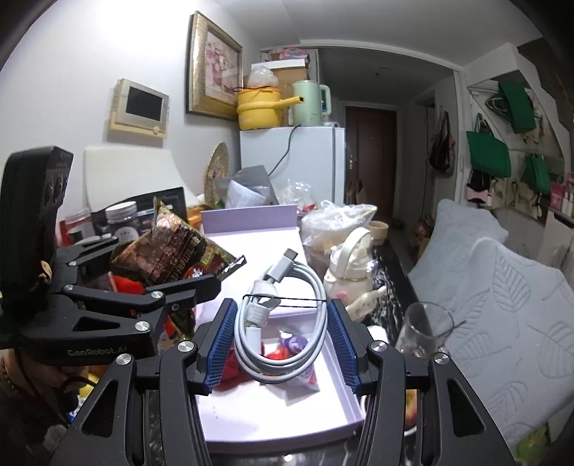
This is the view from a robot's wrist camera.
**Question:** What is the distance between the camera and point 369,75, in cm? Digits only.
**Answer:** 177.2

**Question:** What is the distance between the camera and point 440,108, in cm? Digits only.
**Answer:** 150.1

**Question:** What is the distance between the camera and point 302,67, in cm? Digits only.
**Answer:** 92.4

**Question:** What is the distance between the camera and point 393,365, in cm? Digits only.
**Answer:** 6.3

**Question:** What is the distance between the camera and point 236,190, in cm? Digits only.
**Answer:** 61.4

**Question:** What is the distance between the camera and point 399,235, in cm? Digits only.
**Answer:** 291.6

